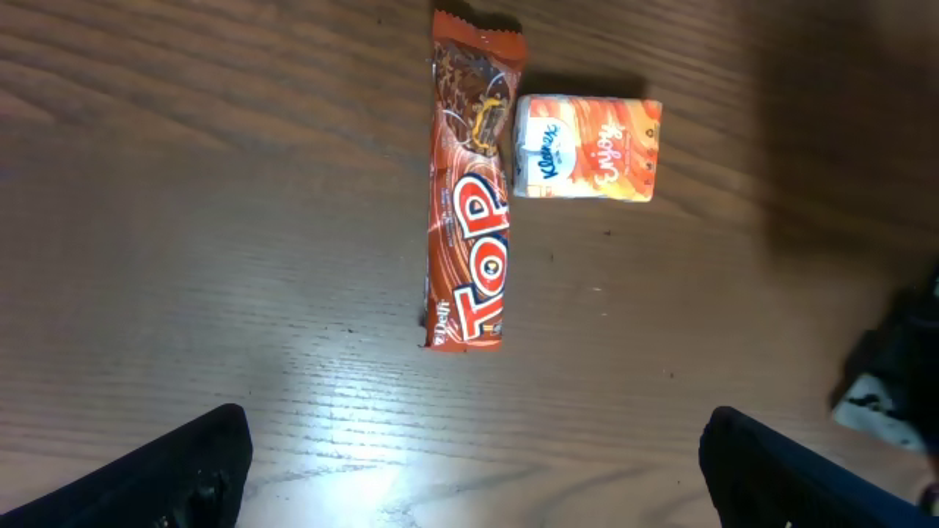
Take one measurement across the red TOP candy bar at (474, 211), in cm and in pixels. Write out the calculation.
Actual span ≈ 16.7 cm
Opposite edges: (471, 348), (480, 29)
Apparent span = √((480 - 471)² + (348 - 29)²) = 319 px
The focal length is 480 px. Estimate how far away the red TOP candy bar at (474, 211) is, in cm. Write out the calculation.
Depth = focal length · actual span / apparent span = 480 · 16.7 / 319 = 25.1 cm
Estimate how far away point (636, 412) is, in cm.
32.7
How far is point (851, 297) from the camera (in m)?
0.336
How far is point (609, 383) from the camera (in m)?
0.316
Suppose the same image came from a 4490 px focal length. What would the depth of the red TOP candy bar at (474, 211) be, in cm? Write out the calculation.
Depth = focal length · actual span / apparent span = 4490 · 16.7 / 319 = 235.1 cm
